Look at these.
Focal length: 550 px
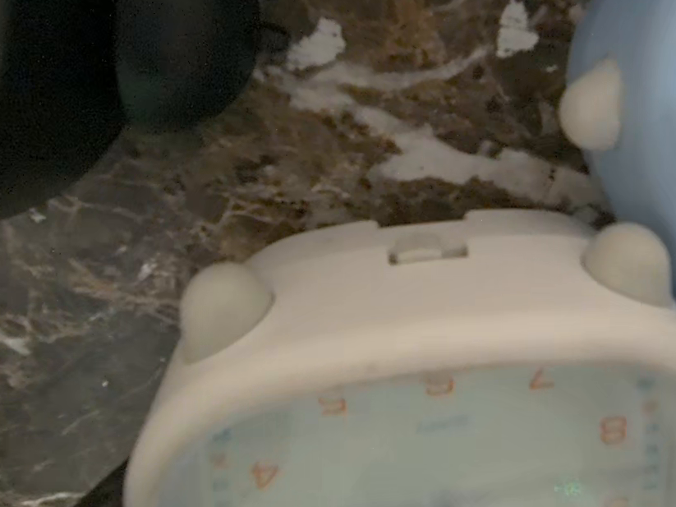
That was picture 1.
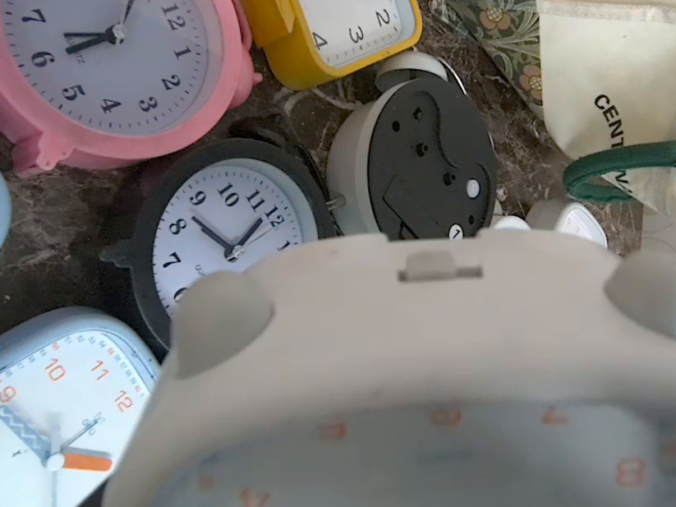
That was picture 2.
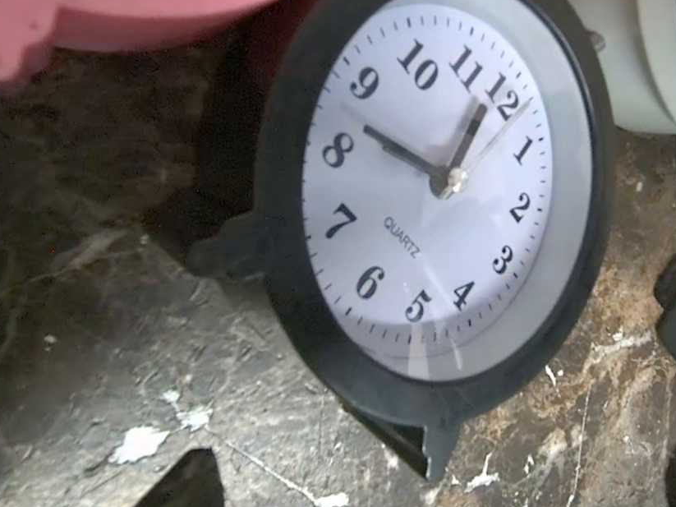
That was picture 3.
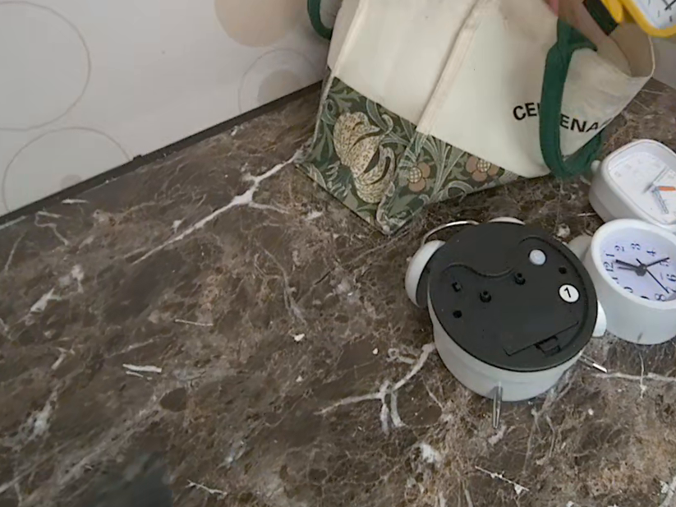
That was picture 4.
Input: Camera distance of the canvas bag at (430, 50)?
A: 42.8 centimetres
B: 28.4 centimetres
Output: A
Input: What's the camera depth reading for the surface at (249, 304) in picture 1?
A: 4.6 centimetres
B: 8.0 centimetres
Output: B
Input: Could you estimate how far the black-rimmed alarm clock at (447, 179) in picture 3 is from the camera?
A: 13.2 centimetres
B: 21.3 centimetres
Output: A
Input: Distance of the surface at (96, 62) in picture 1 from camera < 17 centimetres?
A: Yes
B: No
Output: A
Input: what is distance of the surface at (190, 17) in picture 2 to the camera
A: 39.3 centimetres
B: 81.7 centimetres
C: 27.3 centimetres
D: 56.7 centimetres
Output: C
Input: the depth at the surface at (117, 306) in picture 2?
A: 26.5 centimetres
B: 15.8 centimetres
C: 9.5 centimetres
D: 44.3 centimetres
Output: A
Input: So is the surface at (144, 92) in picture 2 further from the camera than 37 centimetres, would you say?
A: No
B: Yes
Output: A
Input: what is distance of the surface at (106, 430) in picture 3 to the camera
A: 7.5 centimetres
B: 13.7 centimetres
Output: B
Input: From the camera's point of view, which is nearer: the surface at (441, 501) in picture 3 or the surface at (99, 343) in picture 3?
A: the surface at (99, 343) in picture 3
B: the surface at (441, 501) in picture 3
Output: A
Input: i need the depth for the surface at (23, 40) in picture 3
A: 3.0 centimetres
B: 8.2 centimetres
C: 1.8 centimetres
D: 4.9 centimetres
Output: B
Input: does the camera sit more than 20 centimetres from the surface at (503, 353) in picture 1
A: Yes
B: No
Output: B
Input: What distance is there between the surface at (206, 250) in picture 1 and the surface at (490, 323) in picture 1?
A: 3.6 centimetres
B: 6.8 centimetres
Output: B
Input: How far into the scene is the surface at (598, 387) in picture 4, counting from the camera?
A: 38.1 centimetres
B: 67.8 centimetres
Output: A
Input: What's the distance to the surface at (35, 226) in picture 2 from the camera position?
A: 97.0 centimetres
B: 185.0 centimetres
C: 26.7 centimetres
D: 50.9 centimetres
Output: C
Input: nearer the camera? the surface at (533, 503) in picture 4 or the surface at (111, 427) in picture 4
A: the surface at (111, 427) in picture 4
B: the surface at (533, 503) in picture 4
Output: B
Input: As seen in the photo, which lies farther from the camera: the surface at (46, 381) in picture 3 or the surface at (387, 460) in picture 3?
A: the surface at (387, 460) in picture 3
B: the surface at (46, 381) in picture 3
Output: A
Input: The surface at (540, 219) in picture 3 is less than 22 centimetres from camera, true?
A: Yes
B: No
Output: A
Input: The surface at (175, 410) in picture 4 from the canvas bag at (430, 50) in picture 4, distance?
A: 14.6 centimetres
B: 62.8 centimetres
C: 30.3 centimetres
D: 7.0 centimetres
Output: C
